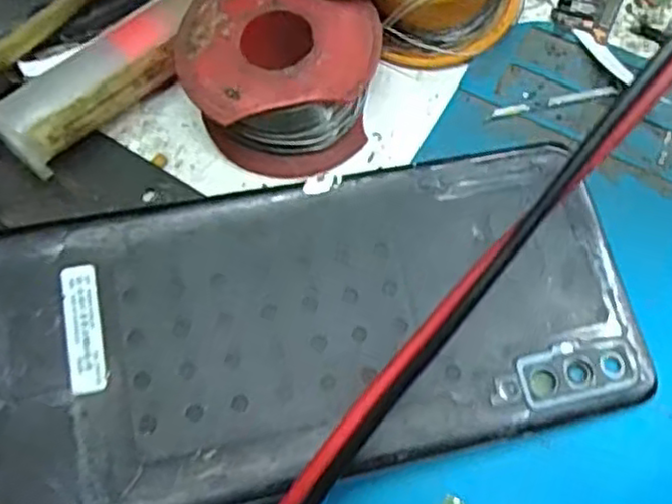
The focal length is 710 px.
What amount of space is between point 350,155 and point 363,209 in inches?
0.97

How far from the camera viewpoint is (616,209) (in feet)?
0.597

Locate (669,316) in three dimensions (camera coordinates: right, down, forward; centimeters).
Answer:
(8.5, 1.6, 17.2)

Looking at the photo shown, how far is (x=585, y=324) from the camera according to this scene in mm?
171

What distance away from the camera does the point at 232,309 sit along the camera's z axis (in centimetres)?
16.9

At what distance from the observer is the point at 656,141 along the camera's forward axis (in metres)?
0.189

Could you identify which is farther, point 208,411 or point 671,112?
point 671,112

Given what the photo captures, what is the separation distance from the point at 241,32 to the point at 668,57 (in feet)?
0.354

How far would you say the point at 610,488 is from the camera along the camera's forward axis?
159mm

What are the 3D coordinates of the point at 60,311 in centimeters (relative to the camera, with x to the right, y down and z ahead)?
(-6.1, 1.3, 16.6)

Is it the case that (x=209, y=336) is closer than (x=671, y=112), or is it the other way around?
(x=209, y=336)

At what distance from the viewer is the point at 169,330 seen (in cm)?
16.7

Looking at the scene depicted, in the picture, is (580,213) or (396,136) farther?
(396,136)

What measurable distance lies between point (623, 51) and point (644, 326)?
0.083 m

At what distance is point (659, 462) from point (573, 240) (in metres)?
0.058

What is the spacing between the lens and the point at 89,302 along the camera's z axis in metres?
0.170

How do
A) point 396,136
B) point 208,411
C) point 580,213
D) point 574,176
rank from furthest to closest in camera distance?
point 396,136 > point 580,213 > point 208,411 > point 574,176

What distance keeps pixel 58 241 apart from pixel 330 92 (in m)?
0.074

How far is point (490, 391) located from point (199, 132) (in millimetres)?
110

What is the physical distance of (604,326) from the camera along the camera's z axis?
17.1 cm

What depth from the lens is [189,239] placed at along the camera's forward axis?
174 millimetres

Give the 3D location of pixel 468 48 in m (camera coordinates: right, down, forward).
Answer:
(0.038, -0.059, 0.203)

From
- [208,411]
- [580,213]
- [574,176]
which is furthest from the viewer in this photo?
[580,213]
